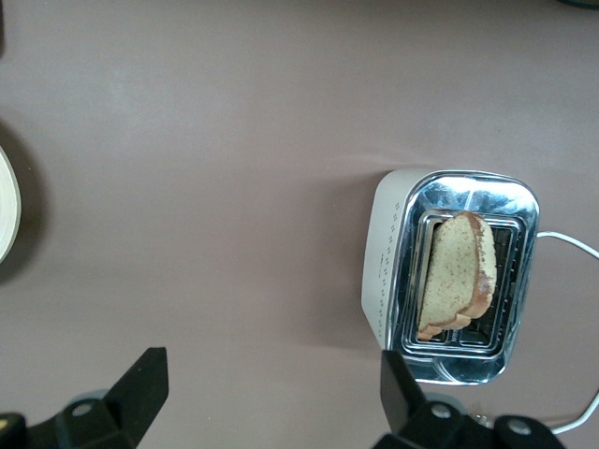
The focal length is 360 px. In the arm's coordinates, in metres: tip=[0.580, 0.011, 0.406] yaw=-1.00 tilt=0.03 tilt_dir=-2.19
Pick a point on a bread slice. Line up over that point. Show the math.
Bread slice: at (462, 271)
Going straight down, the gripper lands at: (289, 227)
Offset right in the picture ≈ 0.164 m
Offset up in the picture ≈ -0.009 m
Picture right, in the arm's axes = (cos(yaw), sin(yaw)) = (cos(-1.00), sin(-1.00)) = (0.540, -0.841)
Picture up, in the arm's axes = (-sin(yaw), cos(yaw)) = (0.841, 0.540)
Move = offset right × picture right + offset up × picture up = 0.164 × (0.540, -0.841) + (-0.009) × (0.841, 0.540) = (0.081, -0.143) m
Target = tip + move = (0.580, 0.011) + (0.081, -0.143) = (0.661, -0.132) m
Distance to move = √(0.081² + (-0.143)²) = 0.164 m
Lined up before the move (within 0.02 m)? 0.164 ≥ 0.02, so no
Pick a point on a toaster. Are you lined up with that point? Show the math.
Toaster: at (415, 198)
Going straight down, the gripper lands at: (289, 227)
Offset right in the picture ≈ 0.137 m
Offset up in the picture ≈ 0.055 m
Picture right, in the arm's axes = (cos(yaw), sin(yaw)) = (cos(-1.00), sin(-1.00)) = (0.540, -0.841)
Picture up, in the arm's axes = (-sin(yaw), cos(yaw)) = (0.841, 0.540)
Move = offset right × picture right + offset up × picture up = 0.137 × (0.540, -0.841) + 0.055 × (0.841, 0.540) = (0.120, -0.086) m
Target = tip + move = (0.580, 0.011) + (0.120, -0.086) = (0.700, -0.075) m
Distance to move = √(0.120² + (-0.086)²) = 0.148 m
Lined up (within 0.02 m)? 0.148 ≥ 0.02, so no
